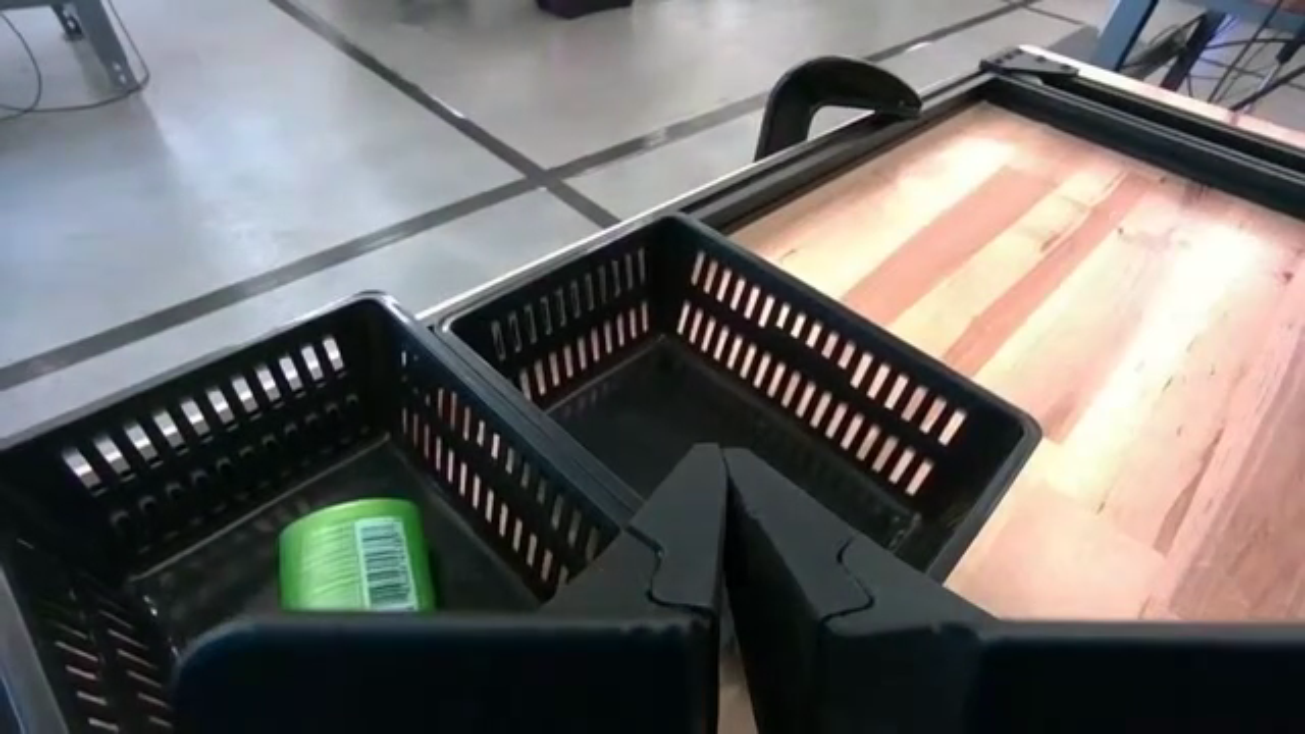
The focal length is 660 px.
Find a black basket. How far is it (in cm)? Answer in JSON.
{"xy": [667, 343], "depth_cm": 28.3}
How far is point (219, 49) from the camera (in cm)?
248.5
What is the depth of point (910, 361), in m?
0.218
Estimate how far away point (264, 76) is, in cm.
236.0
